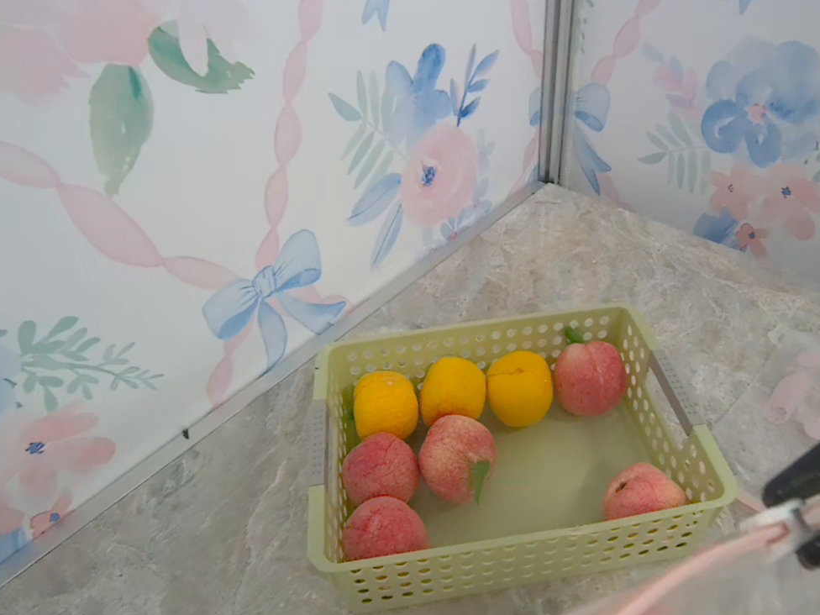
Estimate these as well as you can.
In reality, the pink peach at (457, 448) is 5.7 cm wide.
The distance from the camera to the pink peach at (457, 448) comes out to 44.8 cm.
